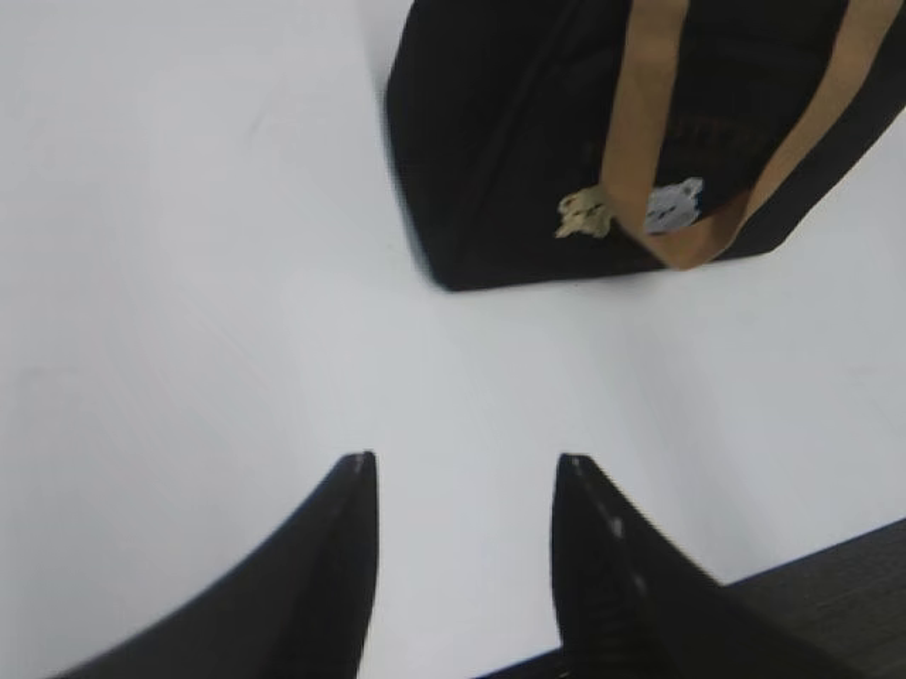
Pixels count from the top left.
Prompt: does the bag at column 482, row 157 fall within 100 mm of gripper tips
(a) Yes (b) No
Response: b

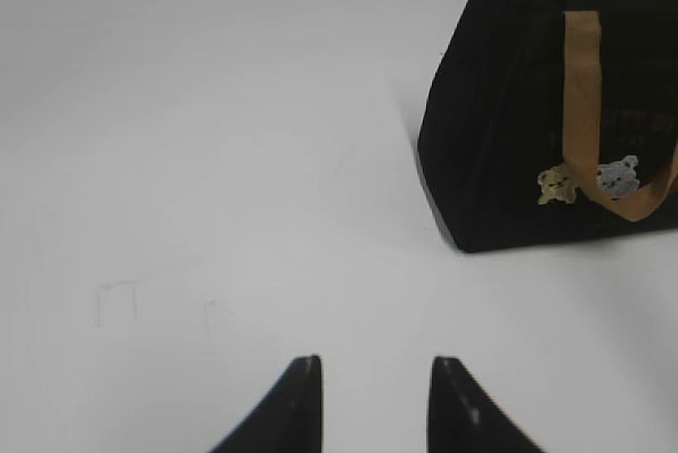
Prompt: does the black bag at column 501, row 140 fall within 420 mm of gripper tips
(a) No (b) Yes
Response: b

